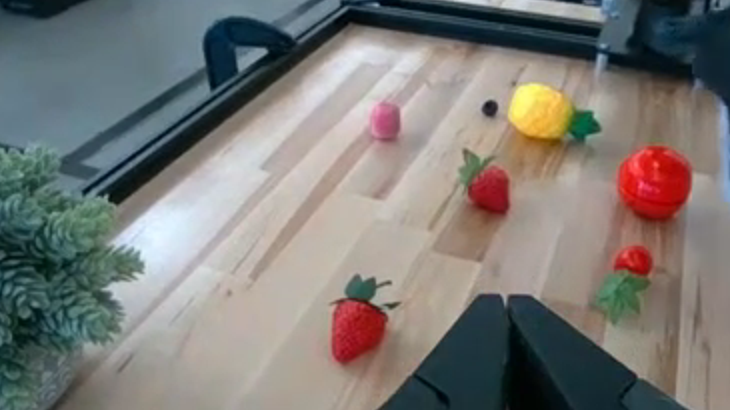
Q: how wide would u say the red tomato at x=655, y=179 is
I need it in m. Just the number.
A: 0.051
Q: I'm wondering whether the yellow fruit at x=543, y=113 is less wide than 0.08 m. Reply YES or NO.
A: YES.
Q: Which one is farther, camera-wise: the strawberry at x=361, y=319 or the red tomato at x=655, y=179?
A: red tomato
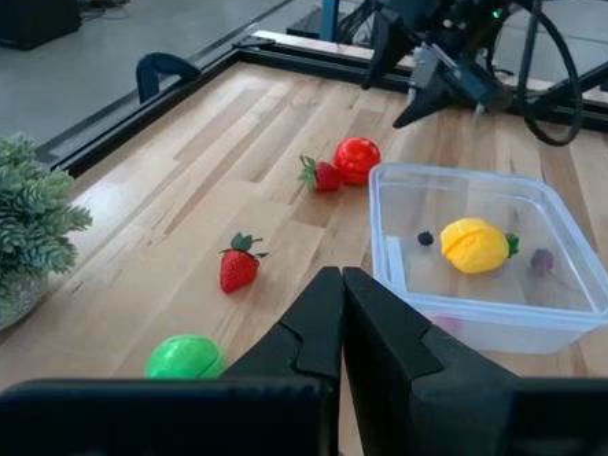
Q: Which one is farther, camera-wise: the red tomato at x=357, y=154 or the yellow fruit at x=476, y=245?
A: red tomato
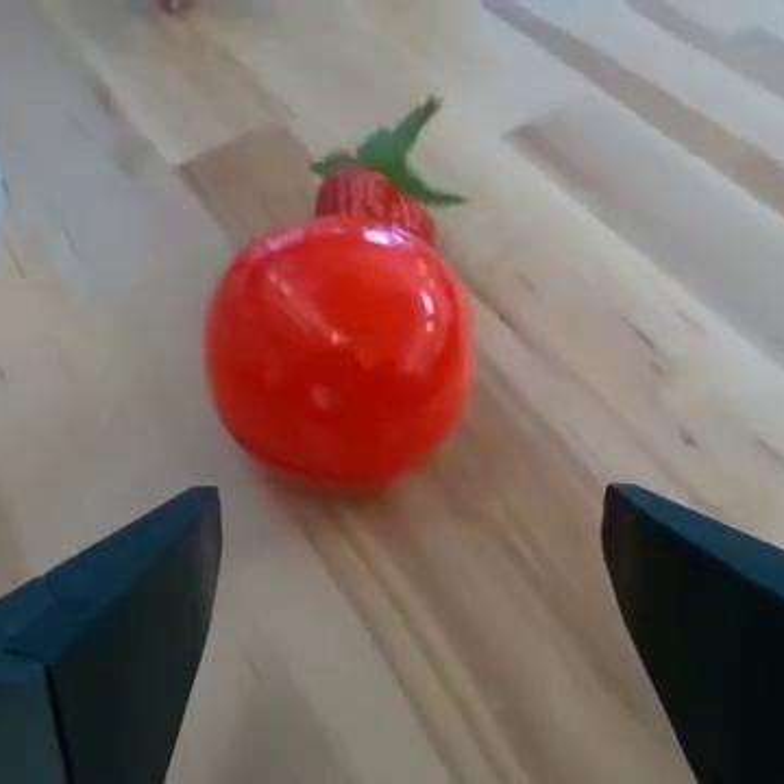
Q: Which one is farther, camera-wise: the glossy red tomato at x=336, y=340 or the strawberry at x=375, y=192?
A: strawberry
